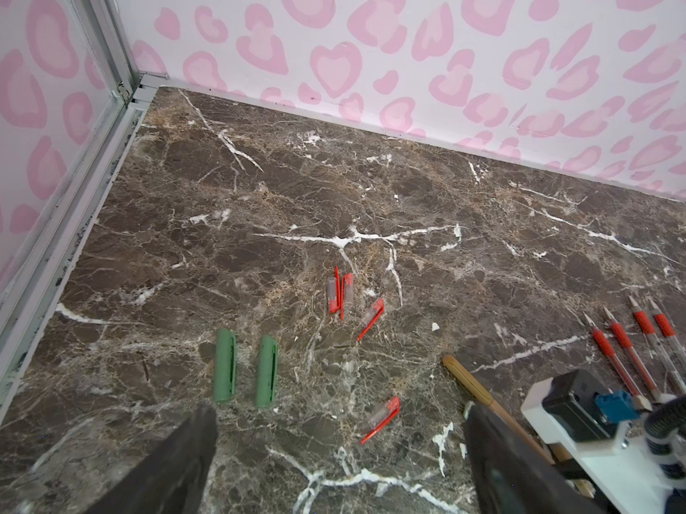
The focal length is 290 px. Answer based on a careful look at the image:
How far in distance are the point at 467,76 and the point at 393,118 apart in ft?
0.387

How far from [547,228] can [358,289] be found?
0.338 metres

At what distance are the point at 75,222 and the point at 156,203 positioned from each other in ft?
0.252

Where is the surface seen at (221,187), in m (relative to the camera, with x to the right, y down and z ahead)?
(-0.145, -0.078, 0.344)

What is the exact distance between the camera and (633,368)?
0.373m

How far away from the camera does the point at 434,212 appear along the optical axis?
41.1cm

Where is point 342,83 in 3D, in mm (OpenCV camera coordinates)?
(-1, -246, 435)

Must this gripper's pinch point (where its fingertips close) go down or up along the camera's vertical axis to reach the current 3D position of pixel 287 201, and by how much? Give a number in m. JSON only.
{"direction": "up", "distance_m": 0.114}

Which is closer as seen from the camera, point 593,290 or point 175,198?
point 175,198

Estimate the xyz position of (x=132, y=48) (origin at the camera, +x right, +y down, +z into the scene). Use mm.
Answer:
(-290, -270, 394)

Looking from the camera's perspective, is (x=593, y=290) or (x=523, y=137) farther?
(x=523, y=137)

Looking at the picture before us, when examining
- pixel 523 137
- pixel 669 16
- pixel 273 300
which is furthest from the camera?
pixel 523 137

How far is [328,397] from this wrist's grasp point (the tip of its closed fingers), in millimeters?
191

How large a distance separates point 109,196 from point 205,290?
0.475 feet

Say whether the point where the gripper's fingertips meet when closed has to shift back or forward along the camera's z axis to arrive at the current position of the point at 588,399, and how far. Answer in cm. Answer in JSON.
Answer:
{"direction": "forward", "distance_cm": 10.3}

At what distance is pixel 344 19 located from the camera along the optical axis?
1.207 ft

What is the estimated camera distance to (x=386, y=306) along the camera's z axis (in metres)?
0.327

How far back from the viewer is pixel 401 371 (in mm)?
298

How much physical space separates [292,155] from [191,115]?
14.0 cm

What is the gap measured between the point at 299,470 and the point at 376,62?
0.466 metres

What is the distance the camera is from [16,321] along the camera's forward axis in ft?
0.843

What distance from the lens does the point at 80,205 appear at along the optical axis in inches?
12.05

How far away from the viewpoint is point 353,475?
9.79 inches

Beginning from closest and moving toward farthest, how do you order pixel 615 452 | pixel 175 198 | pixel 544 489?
pixel 544 489, pixel 615 452, pixel 175 198

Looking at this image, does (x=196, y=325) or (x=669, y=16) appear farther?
(x=669, y=16)

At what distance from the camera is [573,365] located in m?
0.353

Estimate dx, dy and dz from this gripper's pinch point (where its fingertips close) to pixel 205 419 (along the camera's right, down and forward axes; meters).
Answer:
(-0.042, -0.004, -0.008)
